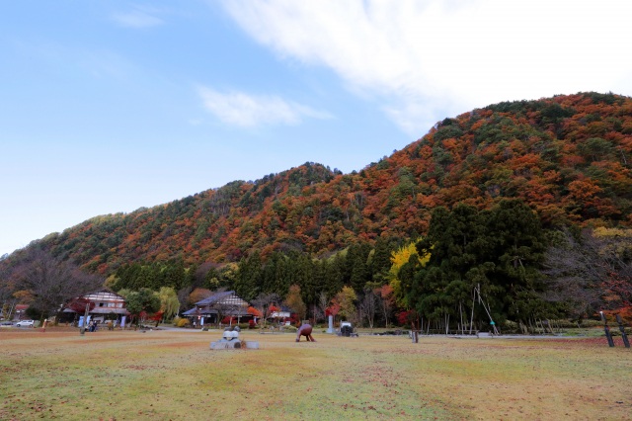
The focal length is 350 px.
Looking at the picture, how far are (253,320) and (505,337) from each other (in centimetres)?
3785

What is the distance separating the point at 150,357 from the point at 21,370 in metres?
4.16

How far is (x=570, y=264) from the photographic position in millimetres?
20312

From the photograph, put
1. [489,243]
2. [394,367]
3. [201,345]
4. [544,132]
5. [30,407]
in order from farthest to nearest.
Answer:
[544,132], [489,243], [201,345], [394,367], [30,407]

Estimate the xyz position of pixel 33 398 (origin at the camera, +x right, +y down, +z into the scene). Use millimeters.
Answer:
(-5428, 3609, 6789)

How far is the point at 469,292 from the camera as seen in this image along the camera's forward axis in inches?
1169

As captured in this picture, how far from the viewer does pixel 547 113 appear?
77.7 m

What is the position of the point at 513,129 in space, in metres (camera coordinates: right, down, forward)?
(41.65, -16.93, 74.44)

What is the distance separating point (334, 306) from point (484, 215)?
24470mm

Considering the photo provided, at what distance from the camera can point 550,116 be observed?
77062mm

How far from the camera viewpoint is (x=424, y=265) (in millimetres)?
38750

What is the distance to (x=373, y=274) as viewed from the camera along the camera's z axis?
50.3 metres

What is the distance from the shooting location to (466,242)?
33.0 m

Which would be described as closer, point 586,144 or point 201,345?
point 201,345

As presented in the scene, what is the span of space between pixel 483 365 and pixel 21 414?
41.1 ft

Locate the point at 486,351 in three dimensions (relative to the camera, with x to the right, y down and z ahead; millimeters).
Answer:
(7921, 6543, 16453)

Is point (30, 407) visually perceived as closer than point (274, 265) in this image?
Yes

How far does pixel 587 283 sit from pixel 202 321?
43412 millimetres

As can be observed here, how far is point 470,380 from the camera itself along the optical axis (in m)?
9.59

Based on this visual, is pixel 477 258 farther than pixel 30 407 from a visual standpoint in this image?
Yes

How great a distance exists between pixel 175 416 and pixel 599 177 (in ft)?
194

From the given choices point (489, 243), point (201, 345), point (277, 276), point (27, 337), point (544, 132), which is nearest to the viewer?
point (201, 345)

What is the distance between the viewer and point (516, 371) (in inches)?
430
